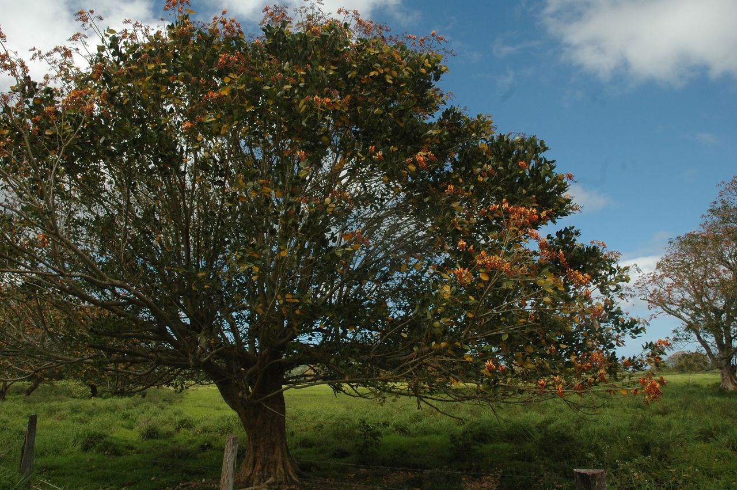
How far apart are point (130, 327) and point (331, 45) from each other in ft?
27.5

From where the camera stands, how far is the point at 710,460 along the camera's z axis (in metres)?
13.4

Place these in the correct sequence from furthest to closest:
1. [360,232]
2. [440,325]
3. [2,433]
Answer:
1. [2,433]
2. [360,232]
3. [440,325]

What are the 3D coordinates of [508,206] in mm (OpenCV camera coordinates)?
(2383, -646, 8734)

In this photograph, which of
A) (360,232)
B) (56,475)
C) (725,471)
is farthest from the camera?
(56,475)

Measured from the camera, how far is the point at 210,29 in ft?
36.6

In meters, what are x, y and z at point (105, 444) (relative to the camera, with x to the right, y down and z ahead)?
(-9.73, 7.38, 19.03)

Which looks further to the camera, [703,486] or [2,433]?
[2,433]

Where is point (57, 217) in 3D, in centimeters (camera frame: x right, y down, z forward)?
(-674, -59, 1116)

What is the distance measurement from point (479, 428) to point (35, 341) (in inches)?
614

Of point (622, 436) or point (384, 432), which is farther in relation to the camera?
point (384, 432)

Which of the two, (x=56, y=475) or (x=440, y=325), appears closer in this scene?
(x=440, y=325)

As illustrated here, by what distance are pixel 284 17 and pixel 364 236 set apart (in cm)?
511

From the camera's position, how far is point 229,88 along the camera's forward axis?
31.0 feet

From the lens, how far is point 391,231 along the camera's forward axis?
11.6 metres

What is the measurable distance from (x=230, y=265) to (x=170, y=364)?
16.1ft

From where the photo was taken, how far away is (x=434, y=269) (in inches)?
372

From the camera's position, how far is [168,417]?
26.6m

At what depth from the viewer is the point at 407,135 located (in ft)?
34.0

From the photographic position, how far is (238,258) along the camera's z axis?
8.02 m

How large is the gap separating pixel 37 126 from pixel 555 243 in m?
10.6

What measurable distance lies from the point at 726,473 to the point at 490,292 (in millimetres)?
9273

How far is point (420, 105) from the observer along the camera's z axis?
11430mm
